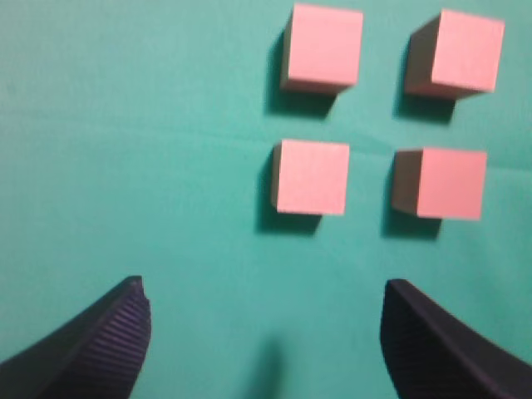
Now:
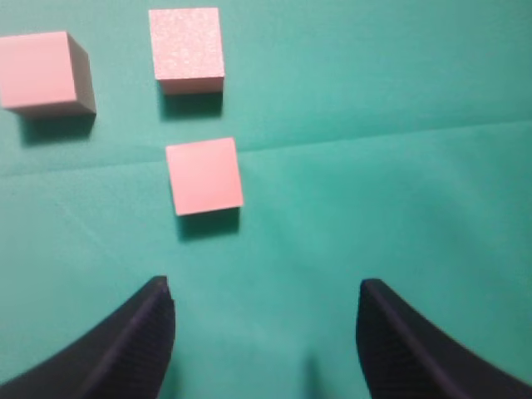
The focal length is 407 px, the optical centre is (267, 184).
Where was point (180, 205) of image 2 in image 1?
[421, 207]
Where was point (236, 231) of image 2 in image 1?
[434, 239]
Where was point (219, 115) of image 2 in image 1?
[447, 123]
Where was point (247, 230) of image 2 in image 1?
[443, 241]
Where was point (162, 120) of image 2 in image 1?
[394, 115]
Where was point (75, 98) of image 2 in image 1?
[353, 82]
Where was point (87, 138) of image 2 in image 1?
[323, 118]
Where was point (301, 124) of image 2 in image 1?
[520, 150]
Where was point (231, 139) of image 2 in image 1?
[484, 154]
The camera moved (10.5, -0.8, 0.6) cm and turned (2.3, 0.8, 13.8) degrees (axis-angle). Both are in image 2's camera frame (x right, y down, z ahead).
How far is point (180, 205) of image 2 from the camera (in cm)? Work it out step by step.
Same point in image 1: (421, 207)
Lens distortion: small
Corrected for the turn = (421, 207) rotated by (-2.3, -0.8, -13.8) degrees = (418, 186)
Disparity in x = 418 - 180 = 238 px
Pixels from centre = 418 - 267 = 151 px
Depth = (focal length * move right - pixels from centre * move ahead) / disparity = (407 * 10.5 - 151 * 0.6) / 238 = (4273.5 - 90.6) / 238 = 4182.9 / 238 = 17.6 cm
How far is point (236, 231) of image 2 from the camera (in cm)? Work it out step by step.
Same point in image 1: (434, 239)
Lens distortion: small
Corrected for the turn = (434, 239) rotated by (-2.3, -0.8, -13.8) degrees = (438, 214)
Disparity in x = 438 - 236 = 202 px
Pixels from centre = 438 - 267 = 171 px
Depth = (focal length * move right - pixels from centre * move ahead) / disparity = (407 * 10.5 - 171 * 0.6) / 202 = (4273.5 - 102.6) / 202 = 4170.9 / 202 = 20.6 cm
